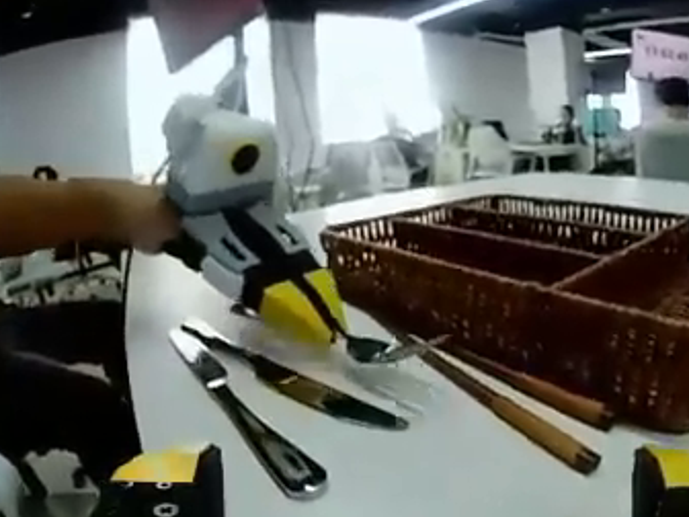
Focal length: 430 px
What's the depth of the surface at (501, 206) in this frame in metres? Roughly is fine. About 0.5 m.
camera to the surface at (669, 81) distance pls
(in metres) Roughly is fine. It's roughly 1.6 m from the lens.
Is distance camera to the surface at (585, 142) smaller than 2 m? No
Compute the depth of the surface at (532, 103) in camera coordinates. (in metres) Roughly is fine. Estimated at 5.7 m.
Tell me how far into the scene the surface at (655, 161) sits, measured from the camera. (in metres) Roughly is fine. It's roughly 1.7 m from the lens.
